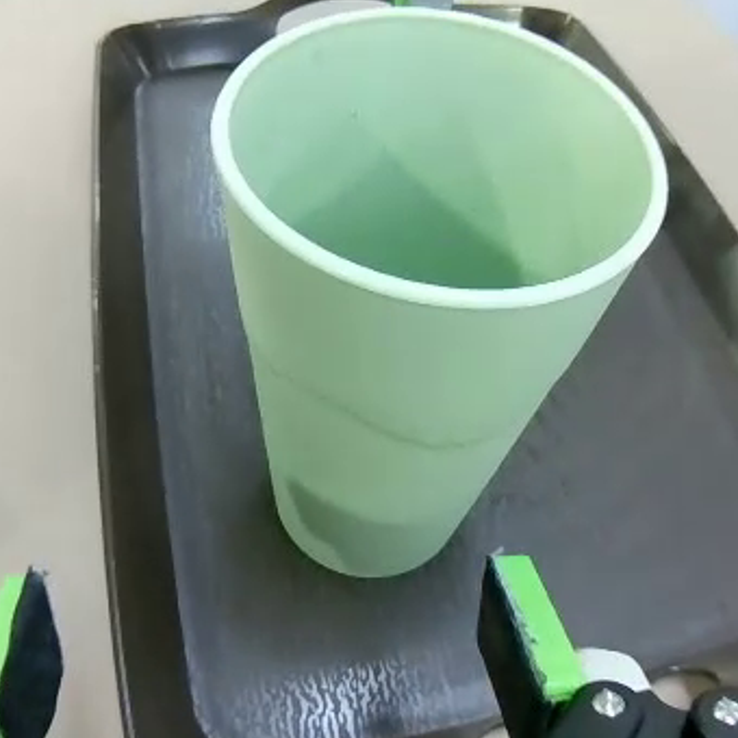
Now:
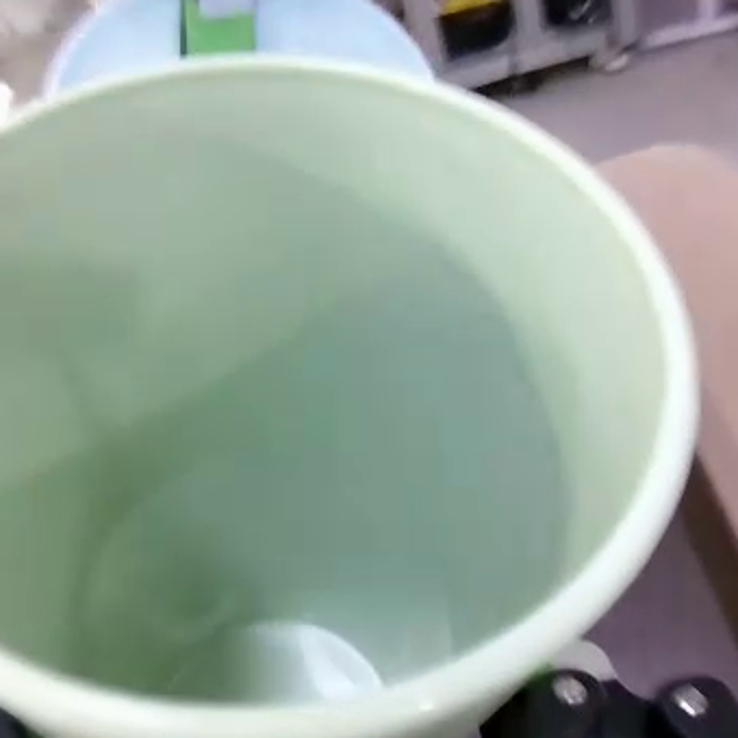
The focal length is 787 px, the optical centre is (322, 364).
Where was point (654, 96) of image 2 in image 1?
hidden
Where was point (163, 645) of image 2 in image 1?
out of view
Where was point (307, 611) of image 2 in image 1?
out of view
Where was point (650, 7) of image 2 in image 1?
hidden
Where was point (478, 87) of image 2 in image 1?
hidden
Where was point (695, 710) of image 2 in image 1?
on the gripper
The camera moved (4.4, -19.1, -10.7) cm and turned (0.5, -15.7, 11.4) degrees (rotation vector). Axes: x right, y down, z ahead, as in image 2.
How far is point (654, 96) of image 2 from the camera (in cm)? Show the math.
Same point in image 1: hidden, so can't triangulate
Depth by eye ≈ 189.1 cm
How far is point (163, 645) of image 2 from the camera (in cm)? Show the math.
Same point in image 1: out of view, so can't triangulate
Depth by eye ≈ 18.1 cm
